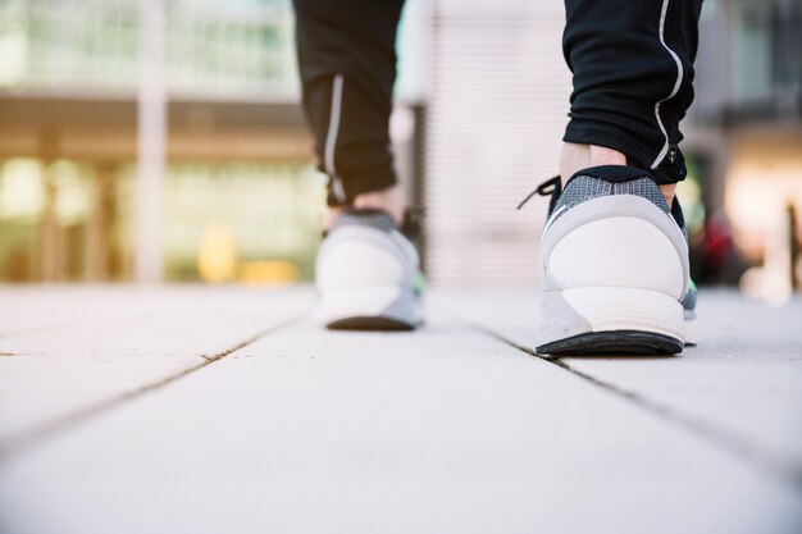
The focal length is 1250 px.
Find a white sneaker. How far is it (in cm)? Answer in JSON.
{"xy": [613, 268], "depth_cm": 67.0}
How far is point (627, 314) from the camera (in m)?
0.658
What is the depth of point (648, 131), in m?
0.690
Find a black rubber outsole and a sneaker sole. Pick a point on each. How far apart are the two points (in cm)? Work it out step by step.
Black rubber outsole: at (614, 345), depth ≈ 65.7 cm
Sneaker sole: at (610, 322), depth ≈ 65.6 cm
Offset in the image plane ≈ 1.2 cm
Depth offset = 65.7 - 65.6 = 0.1 cm
Distance = sqrt(offset in the image plane^2 + depth offset^2) = sqrt(1.2^2 + 0.1^2) = 1.2 cm
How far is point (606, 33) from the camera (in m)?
0.688
